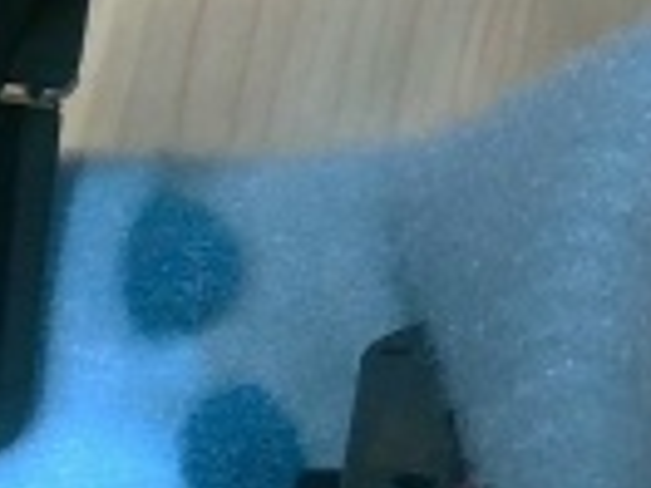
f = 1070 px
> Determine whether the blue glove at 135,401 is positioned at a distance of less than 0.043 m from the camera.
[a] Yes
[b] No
b
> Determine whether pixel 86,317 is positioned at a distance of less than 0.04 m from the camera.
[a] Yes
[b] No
b
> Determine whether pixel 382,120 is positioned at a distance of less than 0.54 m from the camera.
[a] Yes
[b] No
a
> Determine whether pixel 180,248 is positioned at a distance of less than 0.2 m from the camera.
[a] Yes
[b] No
a
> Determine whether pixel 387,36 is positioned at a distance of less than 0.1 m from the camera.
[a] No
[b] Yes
a
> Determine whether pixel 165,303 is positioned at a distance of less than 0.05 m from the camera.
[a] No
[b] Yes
a
